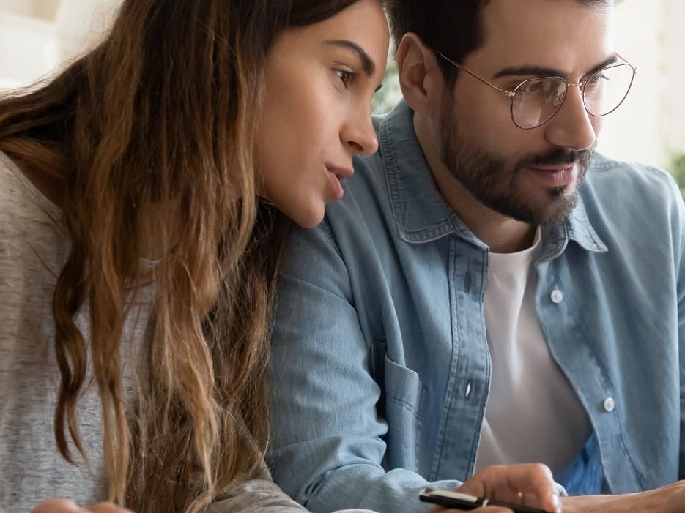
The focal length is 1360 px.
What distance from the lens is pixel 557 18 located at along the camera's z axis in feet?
5.11

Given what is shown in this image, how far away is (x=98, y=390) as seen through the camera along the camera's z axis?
3.97ft

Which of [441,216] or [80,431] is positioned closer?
[80,431]

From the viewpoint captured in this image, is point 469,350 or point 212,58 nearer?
point 212,58

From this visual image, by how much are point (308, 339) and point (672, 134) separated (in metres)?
2.61

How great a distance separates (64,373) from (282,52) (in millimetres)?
382

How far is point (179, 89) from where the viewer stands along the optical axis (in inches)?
49.1

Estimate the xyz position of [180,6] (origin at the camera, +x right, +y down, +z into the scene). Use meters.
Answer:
(-0.15, -0.23, 1.28)

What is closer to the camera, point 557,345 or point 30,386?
point 30,386

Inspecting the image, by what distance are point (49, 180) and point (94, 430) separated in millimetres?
226

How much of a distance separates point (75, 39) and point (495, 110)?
5.56 ft

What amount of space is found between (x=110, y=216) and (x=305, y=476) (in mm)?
324

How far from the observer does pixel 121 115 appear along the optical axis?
3.98 feet

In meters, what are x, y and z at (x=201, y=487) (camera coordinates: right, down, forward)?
(-0.13, 0.21, 1.25)

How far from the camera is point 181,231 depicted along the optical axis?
3.94 ft

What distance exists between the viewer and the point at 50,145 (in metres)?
1.26

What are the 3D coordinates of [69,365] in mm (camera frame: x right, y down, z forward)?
(-226, 91, 1151)

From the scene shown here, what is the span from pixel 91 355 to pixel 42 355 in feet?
0.15

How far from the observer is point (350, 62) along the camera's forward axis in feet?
4.34

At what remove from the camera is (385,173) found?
1.61 metres

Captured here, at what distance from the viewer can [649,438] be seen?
1.56m
